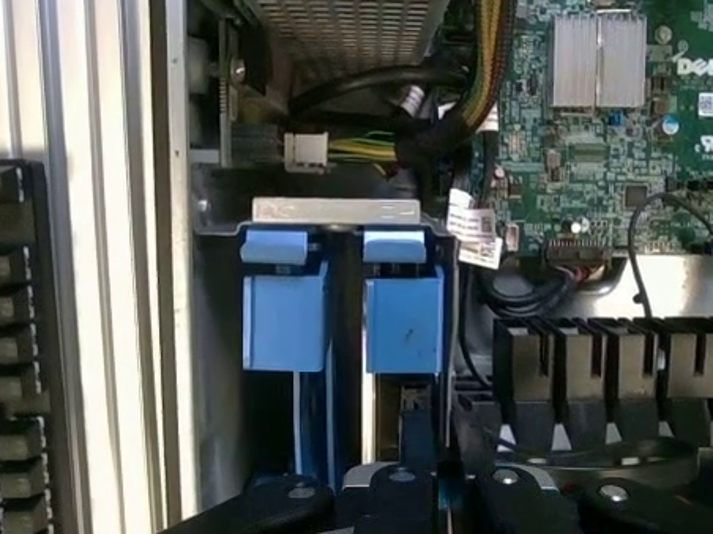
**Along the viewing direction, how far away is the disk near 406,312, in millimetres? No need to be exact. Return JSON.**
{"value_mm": 169}

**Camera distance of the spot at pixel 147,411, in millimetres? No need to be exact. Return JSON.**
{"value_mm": 346}

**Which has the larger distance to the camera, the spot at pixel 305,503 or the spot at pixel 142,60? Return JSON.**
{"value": "spot at pixel 142,60"}

